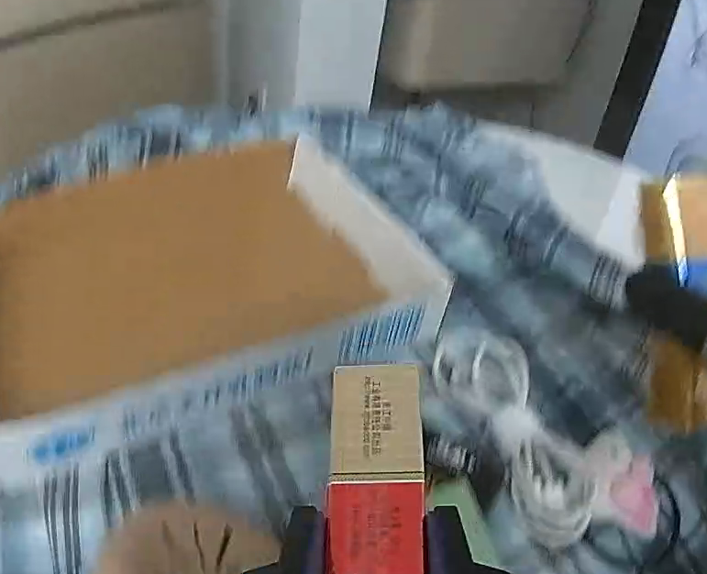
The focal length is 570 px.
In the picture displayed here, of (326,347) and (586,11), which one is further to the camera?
(586,11)

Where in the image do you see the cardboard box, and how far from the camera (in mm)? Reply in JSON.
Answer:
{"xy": [155, 273], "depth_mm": 331}

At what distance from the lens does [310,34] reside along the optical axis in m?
1.289

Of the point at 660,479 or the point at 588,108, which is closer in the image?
the point at 660,479

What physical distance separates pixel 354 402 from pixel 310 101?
1.391 m

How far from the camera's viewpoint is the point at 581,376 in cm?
30.0

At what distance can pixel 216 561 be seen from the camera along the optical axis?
0.182 m

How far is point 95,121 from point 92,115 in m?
0.016

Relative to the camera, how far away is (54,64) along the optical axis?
92.2cm

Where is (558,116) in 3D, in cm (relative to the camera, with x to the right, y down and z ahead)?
(81.8, -71.6, 212.2)

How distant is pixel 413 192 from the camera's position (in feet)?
1.368

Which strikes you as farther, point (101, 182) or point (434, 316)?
point (101, 182)

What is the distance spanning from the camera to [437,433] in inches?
10.39

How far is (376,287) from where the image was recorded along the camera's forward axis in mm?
341

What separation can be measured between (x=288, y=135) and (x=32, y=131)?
0.841 meters

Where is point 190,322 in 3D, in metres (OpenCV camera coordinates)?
(-0.090, 0.018, 0.304)

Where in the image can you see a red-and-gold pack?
(377,521)

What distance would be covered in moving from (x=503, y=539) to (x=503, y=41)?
1651 millimetres

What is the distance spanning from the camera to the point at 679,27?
1.578 metres
